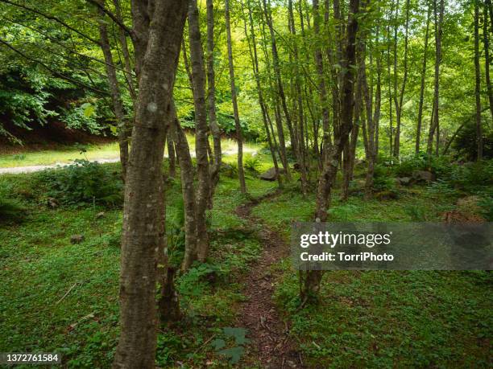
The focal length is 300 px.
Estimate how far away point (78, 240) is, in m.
7.133
